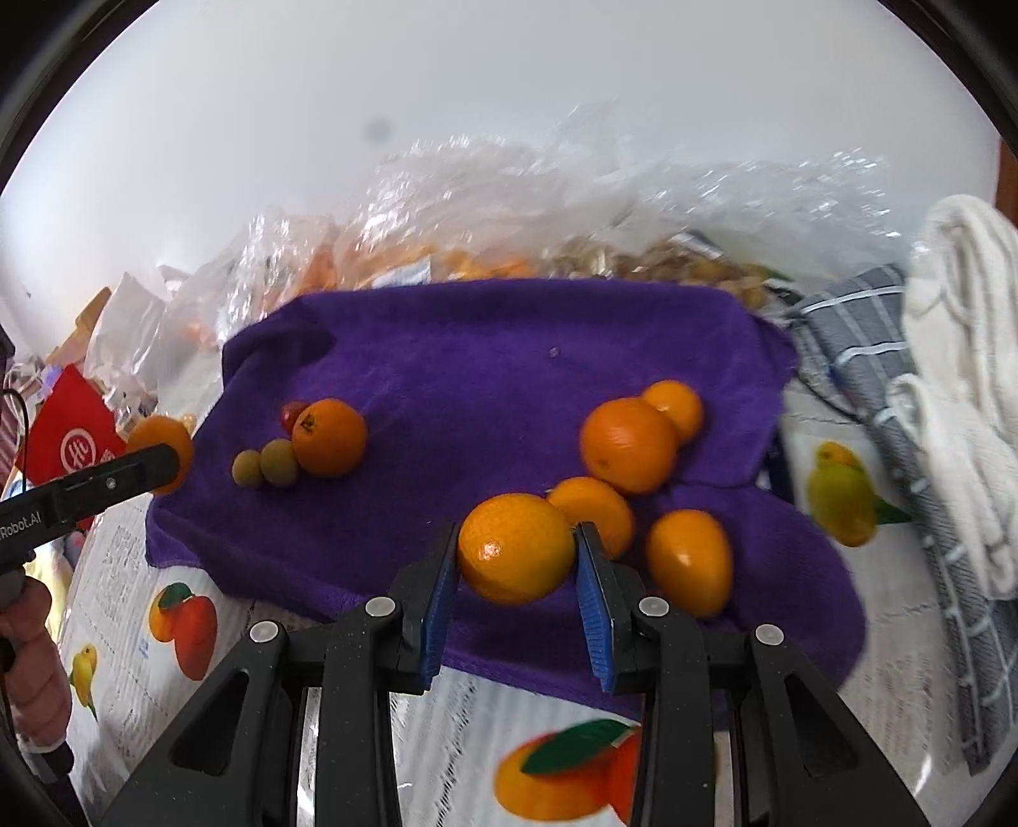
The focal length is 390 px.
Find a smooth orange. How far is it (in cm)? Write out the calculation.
Pixel: (517, 546)
Edge pixels: (510, 494), (522, 604)
Apparent size = √((522 − 510)² + (604 − 494)²) = 111 px
Actual size ≈ 3.2 cm
Depth = focal length × actual size / apparent size = 390 × 3.2 / 111 = 11.2 cm
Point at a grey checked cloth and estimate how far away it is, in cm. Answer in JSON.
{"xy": [843, 328], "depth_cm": 17.1}
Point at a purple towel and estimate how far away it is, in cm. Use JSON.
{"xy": [475, 386], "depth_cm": 22.7}
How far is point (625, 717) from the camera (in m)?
0.112
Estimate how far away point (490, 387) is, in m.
0.224
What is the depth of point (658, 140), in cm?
19.1
